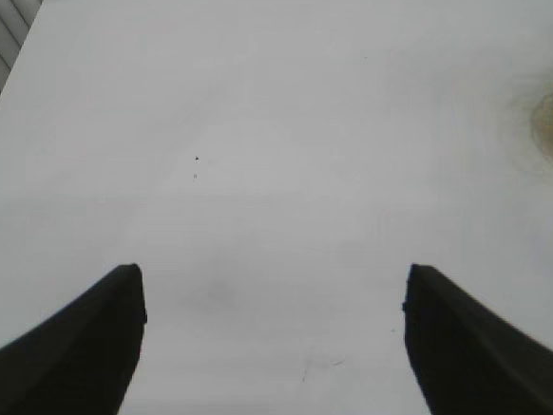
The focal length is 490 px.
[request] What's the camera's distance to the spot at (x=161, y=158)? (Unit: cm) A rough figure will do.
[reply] 44 cm
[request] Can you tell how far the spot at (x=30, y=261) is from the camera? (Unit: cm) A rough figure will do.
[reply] 39 cm
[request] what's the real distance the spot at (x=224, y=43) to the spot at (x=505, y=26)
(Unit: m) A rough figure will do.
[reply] 0.31 m
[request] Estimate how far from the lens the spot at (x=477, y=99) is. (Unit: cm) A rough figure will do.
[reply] 48 cm
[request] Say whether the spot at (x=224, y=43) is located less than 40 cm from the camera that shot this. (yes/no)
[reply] no
